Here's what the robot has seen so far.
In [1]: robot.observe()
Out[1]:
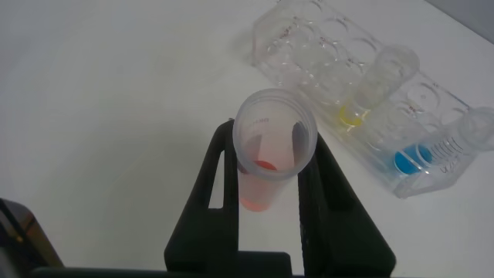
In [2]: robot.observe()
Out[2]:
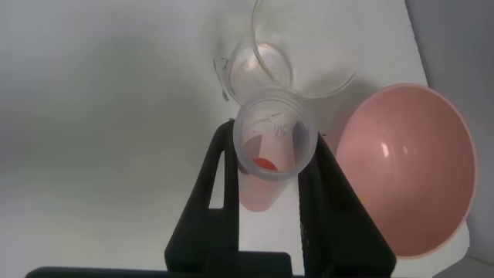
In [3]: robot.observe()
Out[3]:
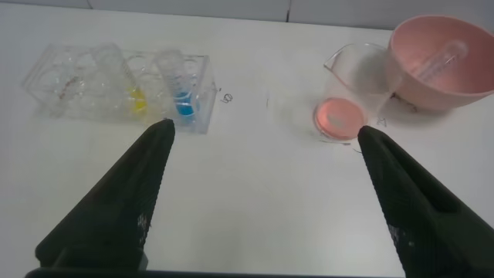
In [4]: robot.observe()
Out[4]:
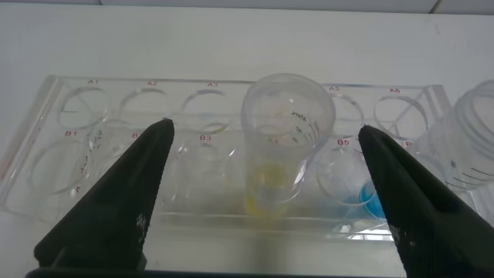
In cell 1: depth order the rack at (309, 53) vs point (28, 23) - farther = point (28, 23)
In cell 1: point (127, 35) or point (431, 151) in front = point (431, 151)
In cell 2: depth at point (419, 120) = 9.8 inches
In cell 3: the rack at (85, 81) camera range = 16.0 inches
